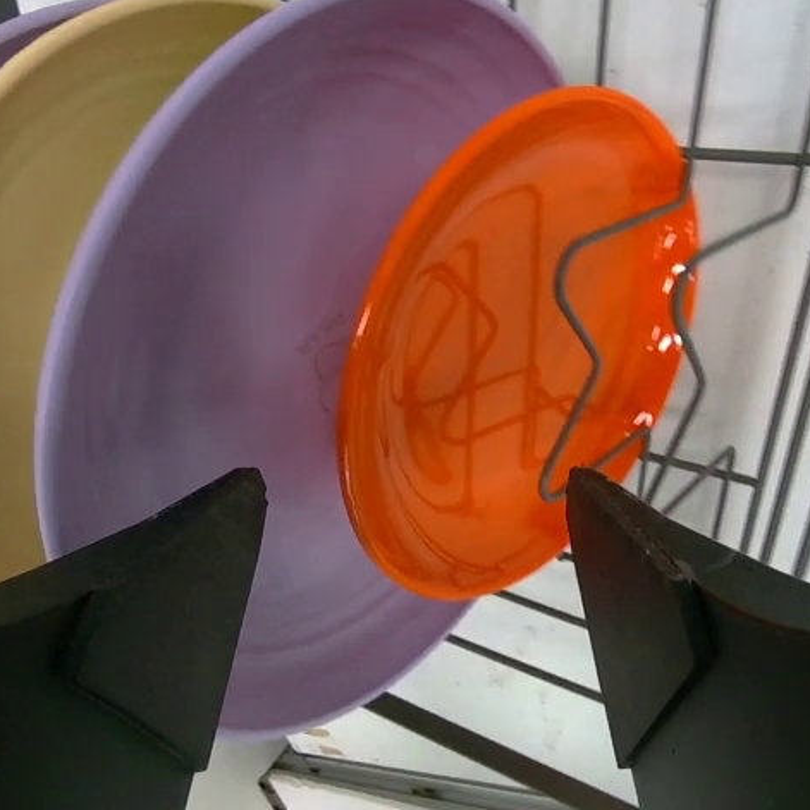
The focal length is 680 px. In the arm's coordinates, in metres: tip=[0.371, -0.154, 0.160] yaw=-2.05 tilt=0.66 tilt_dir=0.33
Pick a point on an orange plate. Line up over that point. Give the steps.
Orange plate: pixel (468, 363)
Going straight down, the gripper lands at: (517, 383)
Gap right in the image ~ -0.008 m
Gap up in the image ~ 0.009 m
Image right, in the arm's axes = (cos(yaw), sin(yaw)) = (cos(-2.05), sin(-2.05)) = (-0.461, -0.887)
Image up, in the arm's axes = (-sin(yaw), cos(yaw)) = (0.887, -0.461)
Move = gap right * image right + gap up * image up = -0.008 * (-0.461, -0.887) + 0.009 * (0.887, -0.461) = (0.012, 0.003) m
Goal = tip + move = (0.371, -0.154) + (0.012, 0.003) = (0.383, -0.151) m
Length of the move = sqrt(0.012**2 + 0.003**2) = 0.012 m
Lined up to begin with (within 0.02 m)? 0.012 < 0.02, so yes
